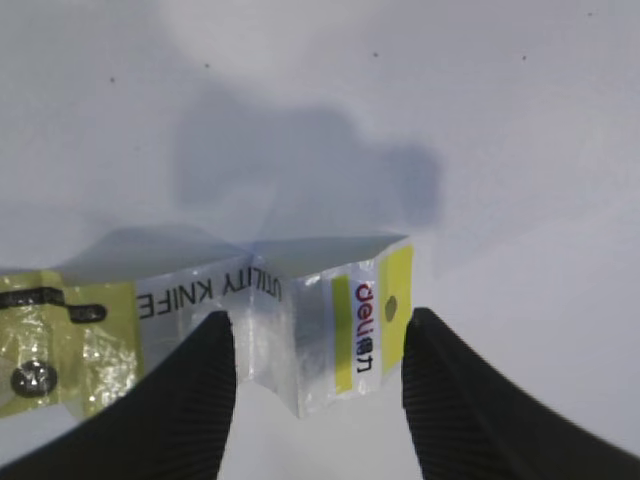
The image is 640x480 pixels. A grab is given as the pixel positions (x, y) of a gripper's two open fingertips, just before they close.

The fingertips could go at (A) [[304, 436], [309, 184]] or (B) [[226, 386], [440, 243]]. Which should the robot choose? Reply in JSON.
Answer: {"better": "A", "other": "slips"}

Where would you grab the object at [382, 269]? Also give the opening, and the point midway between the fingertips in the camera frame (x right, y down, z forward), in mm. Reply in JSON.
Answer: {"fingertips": [[309, 192], [356, 418]], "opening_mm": 72, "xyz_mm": [4, 26, 138]}

